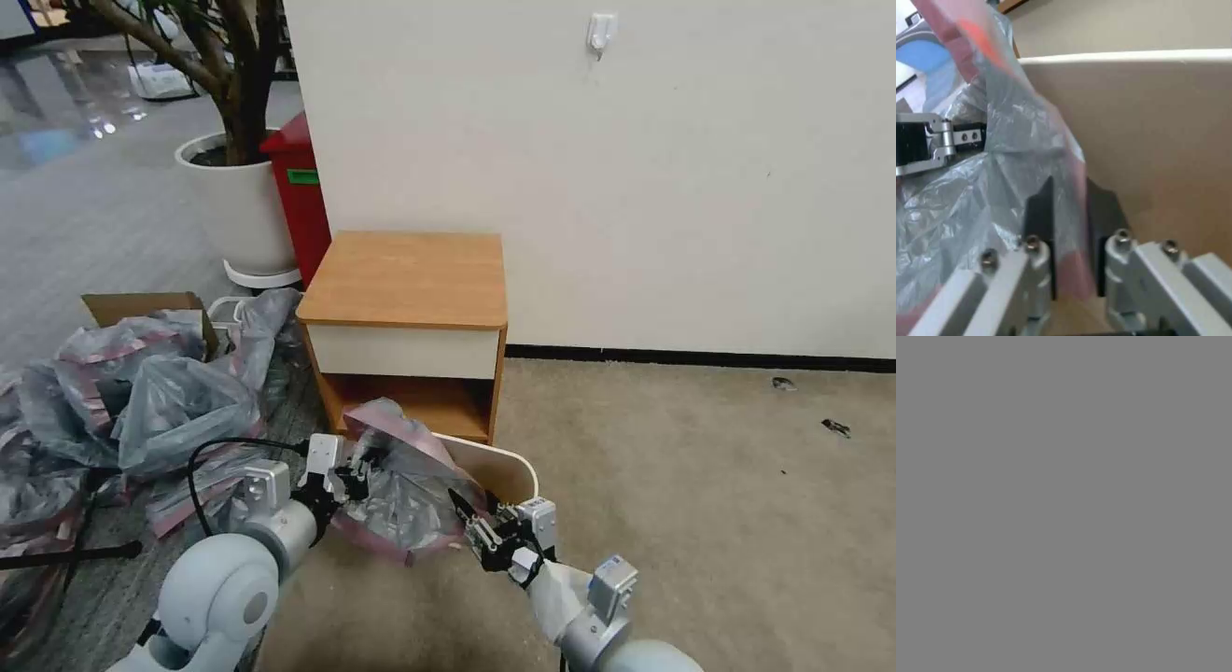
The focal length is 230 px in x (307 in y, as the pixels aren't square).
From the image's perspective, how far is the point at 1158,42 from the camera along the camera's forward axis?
0.370 metres

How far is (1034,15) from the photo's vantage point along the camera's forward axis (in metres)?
0.437

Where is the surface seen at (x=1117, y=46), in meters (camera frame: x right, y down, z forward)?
(0.093, -0.159, 0.403)

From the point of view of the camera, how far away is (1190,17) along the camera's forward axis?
1.092 ft

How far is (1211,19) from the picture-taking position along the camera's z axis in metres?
0.323

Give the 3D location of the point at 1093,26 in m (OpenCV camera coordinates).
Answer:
(0.051, -0.186, 0.401)

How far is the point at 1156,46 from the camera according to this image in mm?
375

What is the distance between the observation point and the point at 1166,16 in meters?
0.345

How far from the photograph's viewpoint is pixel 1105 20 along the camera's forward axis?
1.266ft

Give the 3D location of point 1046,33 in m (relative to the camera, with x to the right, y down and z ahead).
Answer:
(-0.034, -0.199, 0.448)

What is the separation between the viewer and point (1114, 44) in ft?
1.319

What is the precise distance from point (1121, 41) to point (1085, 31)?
0.066 meters

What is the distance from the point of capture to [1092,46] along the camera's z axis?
16.60 inches
